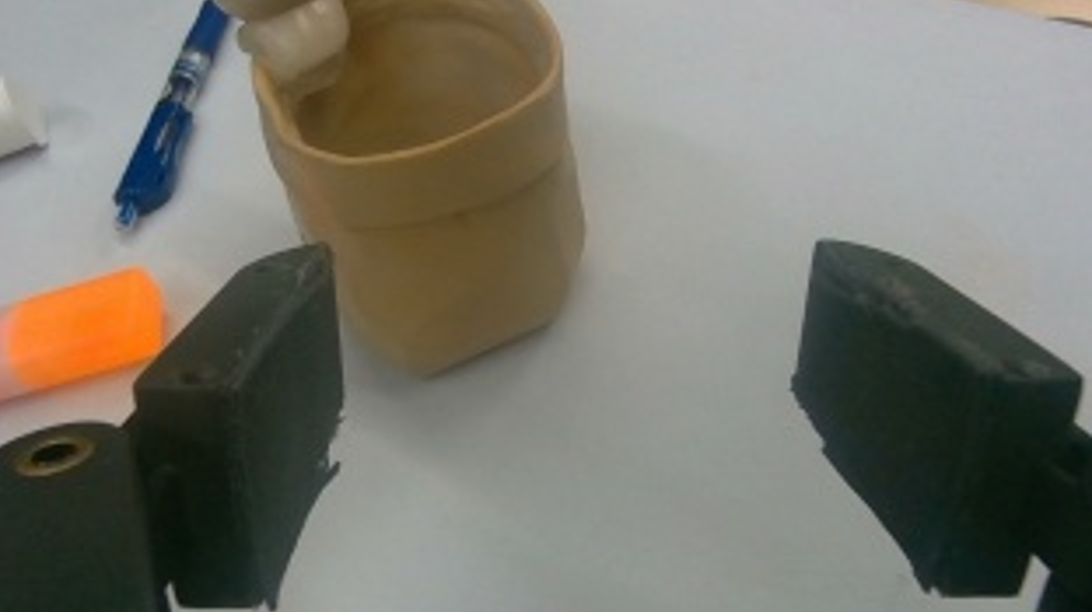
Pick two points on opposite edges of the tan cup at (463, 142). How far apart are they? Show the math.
Actual size ≈ 6.1 cm
Edge pixels: (299, 213), (563, 100)
Size in pixels = √((563 − 299)² + (213 − 100)²) = 287 px
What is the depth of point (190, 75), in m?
0.290
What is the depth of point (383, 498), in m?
0.182
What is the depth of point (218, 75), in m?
0.303
